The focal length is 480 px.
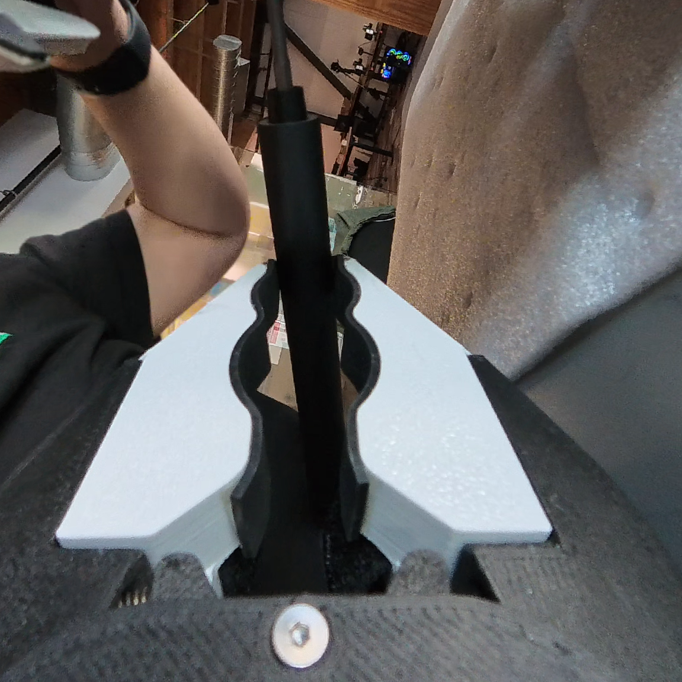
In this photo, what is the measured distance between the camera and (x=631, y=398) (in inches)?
3.54

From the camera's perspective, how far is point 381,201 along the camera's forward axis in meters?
3.987

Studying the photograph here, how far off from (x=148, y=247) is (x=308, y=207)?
12.94 inches

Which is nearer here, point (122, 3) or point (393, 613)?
point (393, 613)

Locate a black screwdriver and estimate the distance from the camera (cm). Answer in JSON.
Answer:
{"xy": [297, 227], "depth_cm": 12.5}

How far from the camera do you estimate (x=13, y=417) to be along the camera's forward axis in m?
0.270

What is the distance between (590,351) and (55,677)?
4.04 inches

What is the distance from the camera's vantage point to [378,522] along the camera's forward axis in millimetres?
74

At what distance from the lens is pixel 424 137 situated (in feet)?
0.978

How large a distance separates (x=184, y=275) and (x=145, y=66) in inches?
7.06

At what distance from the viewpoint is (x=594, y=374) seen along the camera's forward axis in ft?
0.332

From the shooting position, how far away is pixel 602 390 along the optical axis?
0.321 ft

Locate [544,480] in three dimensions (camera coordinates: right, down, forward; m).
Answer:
(0.030, 0.020, 0.075)

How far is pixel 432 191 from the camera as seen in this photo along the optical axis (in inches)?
9.85

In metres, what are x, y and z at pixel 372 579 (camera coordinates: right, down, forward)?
(0.009, 0.071, 0.151)

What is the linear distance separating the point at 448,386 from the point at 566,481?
0.024m
